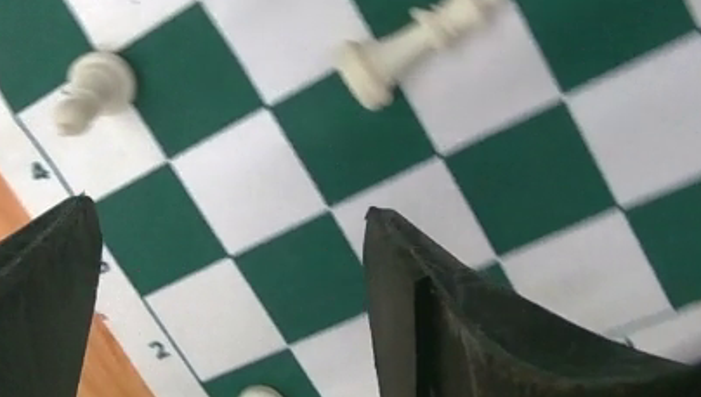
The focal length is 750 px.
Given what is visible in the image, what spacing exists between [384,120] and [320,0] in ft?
0.128

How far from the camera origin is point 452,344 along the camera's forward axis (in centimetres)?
8.3

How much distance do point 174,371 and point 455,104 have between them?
0.135 metres

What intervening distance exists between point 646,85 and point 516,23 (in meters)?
0.038

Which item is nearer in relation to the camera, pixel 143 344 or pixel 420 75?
pixel 420 75

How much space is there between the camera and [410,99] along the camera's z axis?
213 millimetres

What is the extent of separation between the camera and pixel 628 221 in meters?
0.223

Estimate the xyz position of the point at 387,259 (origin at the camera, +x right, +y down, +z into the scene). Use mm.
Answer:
(5, 9, 117)

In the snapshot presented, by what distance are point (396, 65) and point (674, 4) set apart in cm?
7.2

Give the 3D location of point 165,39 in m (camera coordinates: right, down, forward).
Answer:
(-0.055, -0.047, 0.212)

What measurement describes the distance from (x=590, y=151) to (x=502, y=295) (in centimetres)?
12.8

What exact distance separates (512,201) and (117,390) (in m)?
0.156

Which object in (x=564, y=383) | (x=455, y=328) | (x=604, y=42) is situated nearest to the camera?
(x=564, y=383)

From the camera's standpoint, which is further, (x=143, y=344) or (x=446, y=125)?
(x=143, y=344)

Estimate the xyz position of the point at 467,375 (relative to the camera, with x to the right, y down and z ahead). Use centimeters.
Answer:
(1.1, 1.7, 7.7)

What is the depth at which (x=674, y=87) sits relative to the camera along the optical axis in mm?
206

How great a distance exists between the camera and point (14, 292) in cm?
9.5

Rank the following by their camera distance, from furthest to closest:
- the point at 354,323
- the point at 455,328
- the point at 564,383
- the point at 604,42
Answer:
1. the point at 354,323
2. the point at 604,42
3. the point at 455,328
4. the point at 564,383

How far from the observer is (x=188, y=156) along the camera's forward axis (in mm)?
227

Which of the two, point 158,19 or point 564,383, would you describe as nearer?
point 564,383

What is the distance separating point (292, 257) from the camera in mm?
238

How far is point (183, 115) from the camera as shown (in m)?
0.221

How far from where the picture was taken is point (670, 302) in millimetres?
232
